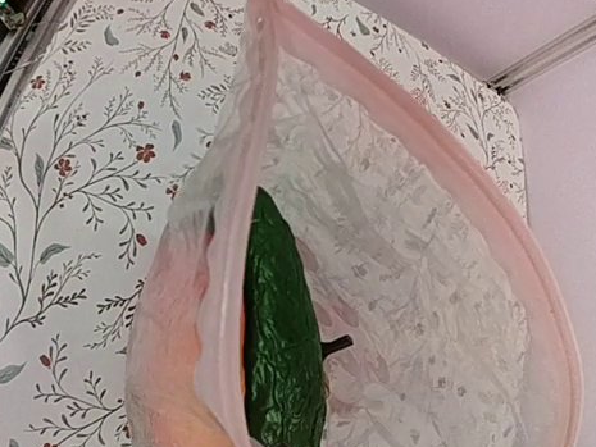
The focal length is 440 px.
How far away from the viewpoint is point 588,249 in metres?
0.539

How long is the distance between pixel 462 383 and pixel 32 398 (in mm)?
472

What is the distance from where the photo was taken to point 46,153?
0.337 meters

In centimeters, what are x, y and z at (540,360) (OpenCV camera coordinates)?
(36.7, 20.0, 56.7)

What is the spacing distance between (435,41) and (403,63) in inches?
6.58

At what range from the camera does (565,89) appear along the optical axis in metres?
0.631

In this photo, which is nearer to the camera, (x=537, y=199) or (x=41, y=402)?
(x=41, y=402)

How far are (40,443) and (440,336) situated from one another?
44.2 centimetres

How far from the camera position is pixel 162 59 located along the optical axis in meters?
0.414

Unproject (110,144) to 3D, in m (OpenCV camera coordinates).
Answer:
(-0.169, -0.073, 0.368)

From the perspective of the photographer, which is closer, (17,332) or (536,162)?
(17,332)

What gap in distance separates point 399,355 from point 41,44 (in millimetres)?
500

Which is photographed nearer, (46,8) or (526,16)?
(46,8)

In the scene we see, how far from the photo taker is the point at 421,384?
0.464m

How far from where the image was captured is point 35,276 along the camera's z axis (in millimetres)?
309

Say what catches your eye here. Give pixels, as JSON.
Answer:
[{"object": "orange pepper", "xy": [182, 443]}, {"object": "dark green cucumber", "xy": [282, 341]}, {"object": "zipper strip", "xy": [526, 251]}, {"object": "bag", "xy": [423, 315]}]

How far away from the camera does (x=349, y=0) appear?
1.911 ft

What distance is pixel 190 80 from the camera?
0.424m
